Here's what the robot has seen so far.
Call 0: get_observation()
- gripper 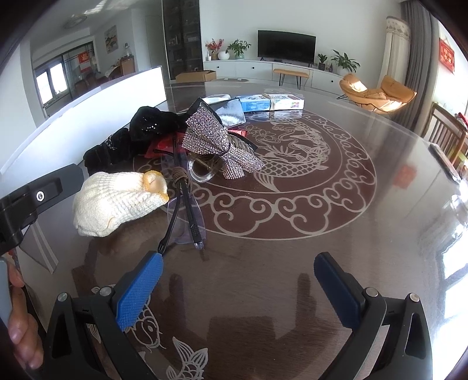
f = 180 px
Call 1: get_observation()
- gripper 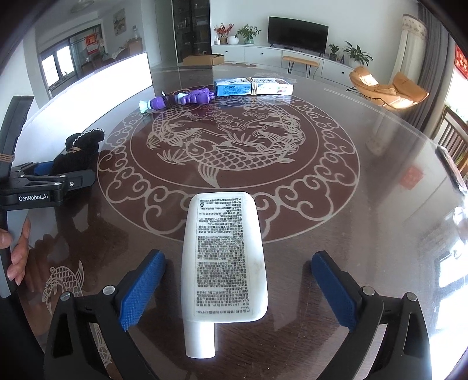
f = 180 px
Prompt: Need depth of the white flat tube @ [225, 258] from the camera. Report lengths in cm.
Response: 9.4

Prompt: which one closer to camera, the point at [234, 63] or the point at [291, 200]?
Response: point at [291, 200]

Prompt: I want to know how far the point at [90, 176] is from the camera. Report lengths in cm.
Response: 15.1

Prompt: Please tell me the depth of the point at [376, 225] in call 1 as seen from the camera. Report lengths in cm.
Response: 12.7

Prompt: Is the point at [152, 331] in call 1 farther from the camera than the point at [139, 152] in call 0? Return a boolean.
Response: false

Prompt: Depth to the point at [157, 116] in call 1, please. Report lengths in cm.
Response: 23.7

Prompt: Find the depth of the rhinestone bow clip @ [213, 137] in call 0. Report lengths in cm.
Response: 13.8

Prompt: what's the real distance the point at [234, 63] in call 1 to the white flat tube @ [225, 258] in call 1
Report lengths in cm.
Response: 301.9

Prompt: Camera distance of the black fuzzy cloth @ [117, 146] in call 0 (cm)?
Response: 18.9

